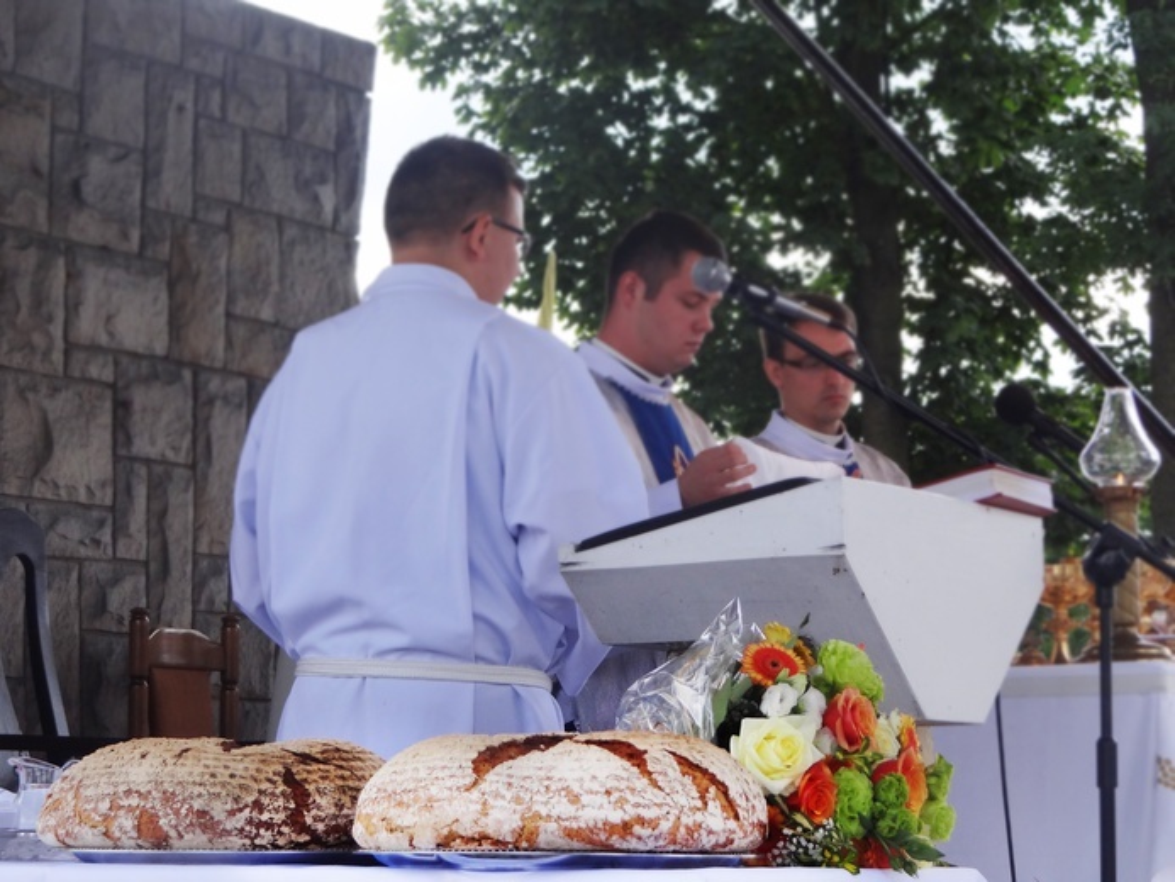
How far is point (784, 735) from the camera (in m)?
2.566
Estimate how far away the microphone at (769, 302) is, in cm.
524.8
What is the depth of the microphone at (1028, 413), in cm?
545.8
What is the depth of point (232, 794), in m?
2.306
